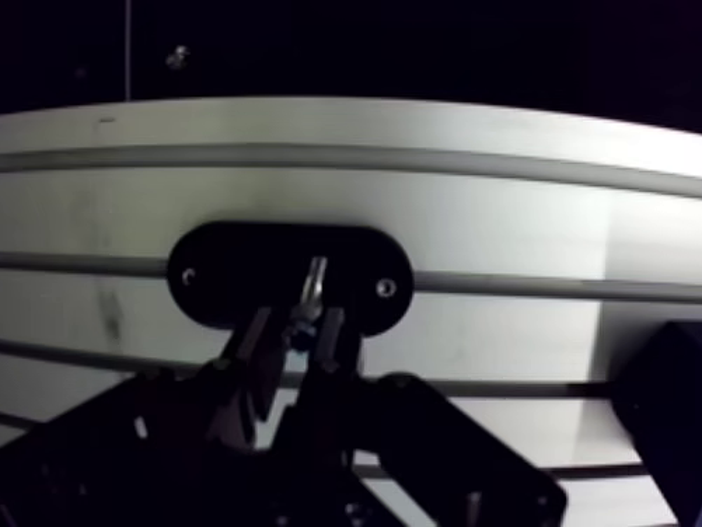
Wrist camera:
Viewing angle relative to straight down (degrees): 16
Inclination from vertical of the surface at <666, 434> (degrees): 8
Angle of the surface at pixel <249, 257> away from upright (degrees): 78
